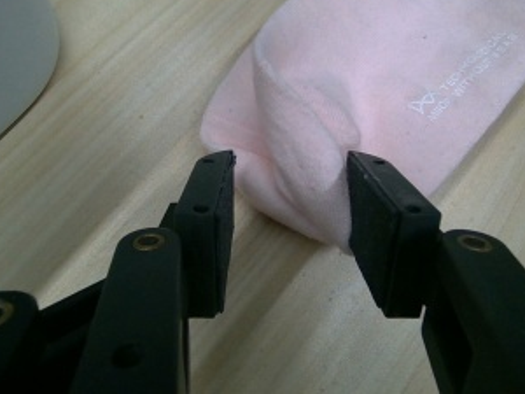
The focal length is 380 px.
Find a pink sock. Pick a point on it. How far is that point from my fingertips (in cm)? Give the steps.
Where the fingertips would meet: at (297, 190), depth ≈ 11.2 cm
Pink sock: at (385, 65), depth ≈ 12.2 cm
Ahead = object depth − fingertip depth = 12.2 − 11.2 = 1.0 cm
Right of the fingertips ≈ 2.9 cm
Down from the fingertips ≈ -4.0 cm
Distance = √(ahead² + right² + down²) = √(1.0² + 2.9² + (-4.0)²) = 5.0 cm
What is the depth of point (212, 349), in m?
0.114
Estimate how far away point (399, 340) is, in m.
0.120
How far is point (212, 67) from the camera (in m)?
0.135
